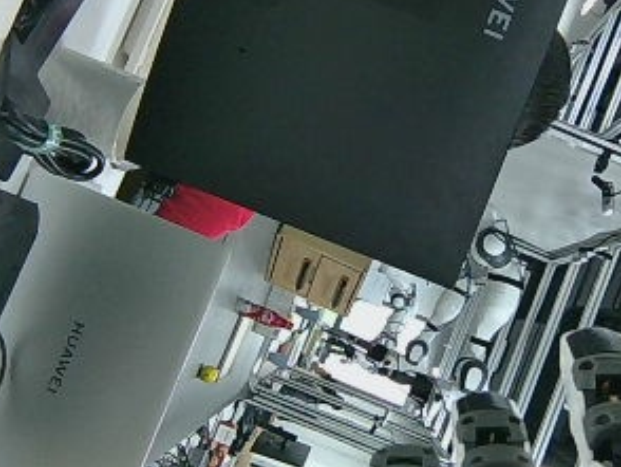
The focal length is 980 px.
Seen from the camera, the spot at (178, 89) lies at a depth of 0.862 m.
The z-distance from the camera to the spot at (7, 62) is 0.631 m.
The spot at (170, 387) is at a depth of 0.925 m.
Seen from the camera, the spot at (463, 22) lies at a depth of 0.815 m.
